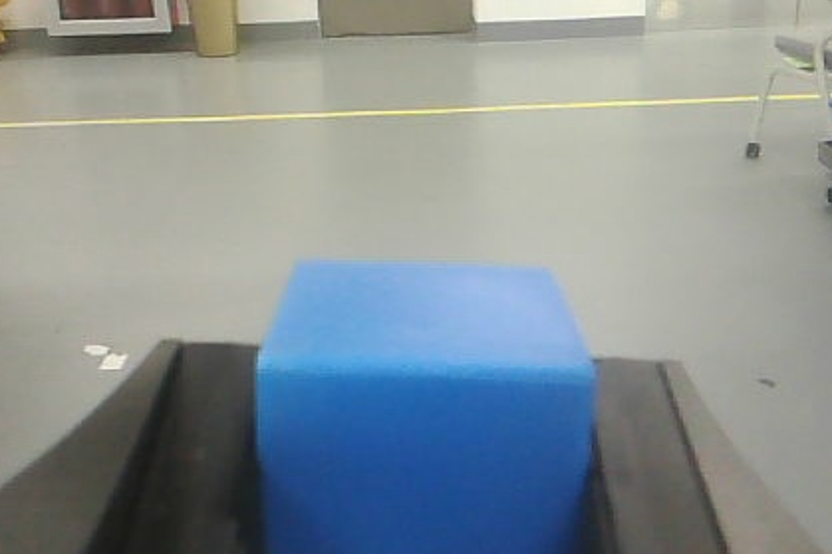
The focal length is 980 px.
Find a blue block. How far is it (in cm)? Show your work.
Pixel: (425, 392)
Opposite edges: (259, 456), (588, 464)
Apparent size = sqrt((588 - 259)^2 + (464 - 456)^2) = 329 px
Actual size: about 3.1 cm
Distance from the camera = focal length * actual size / apparent size = 980 * 3.1 / 329 = 9.2 cm
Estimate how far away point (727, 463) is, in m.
0.10
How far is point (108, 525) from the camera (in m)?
0.08
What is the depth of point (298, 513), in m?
0.10
